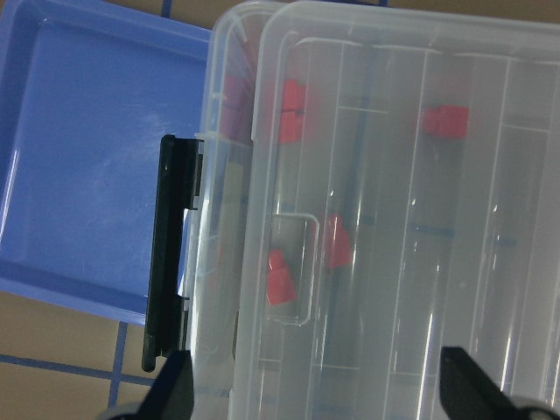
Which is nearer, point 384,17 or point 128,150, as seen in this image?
point 384,17

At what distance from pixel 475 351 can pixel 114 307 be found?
365 millimetres

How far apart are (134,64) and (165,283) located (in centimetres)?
27.8

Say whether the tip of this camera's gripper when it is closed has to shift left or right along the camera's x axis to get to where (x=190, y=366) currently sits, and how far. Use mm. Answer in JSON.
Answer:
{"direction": "left", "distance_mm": 45}

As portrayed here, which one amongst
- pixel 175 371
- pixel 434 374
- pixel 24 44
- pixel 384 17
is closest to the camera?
pixel 175 371

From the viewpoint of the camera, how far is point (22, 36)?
44.1cm

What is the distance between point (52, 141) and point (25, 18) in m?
0.133

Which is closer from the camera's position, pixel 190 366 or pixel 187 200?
pixel 190 366

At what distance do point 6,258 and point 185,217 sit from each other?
0.972 ft

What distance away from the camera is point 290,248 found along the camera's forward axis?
1.086 feet

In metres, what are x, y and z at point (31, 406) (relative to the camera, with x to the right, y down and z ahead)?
(-0.305, 0.236, 0.489)

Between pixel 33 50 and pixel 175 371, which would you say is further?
pixel 33 50

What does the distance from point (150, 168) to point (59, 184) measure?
0.352ft

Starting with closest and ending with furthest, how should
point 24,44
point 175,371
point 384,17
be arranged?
point 175,371
point 384,17
point 24,44

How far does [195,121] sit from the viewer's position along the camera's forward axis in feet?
1.503

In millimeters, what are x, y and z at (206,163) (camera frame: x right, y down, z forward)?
(-57, -36, 301)

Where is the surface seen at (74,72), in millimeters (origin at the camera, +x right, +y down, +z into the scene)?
(-232, -156, 454)

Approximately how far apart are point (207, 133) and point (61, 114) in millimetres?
256

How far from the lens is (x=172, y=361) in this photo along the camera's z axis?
0.441 ft

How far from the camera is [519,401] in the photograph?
0.305 meters

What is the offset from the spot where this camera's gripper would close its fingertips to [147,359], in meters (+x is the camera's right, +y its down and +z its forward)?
(-0.112, 0.051, 0.139)

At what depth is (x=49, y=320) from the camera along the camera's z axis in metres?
0.479

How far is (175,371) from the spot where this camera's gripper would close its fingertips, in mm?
57

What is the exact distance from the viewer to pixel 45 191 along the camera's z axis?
464 mm

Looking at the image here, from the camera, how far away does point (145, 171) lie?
462 millimetres

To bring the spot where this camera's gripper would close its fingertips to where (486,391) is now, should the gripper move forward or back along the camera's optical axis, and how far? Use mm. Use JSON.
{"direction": "back", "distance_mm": 47}

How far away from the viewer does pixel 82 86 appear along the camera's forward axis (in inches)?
17.92
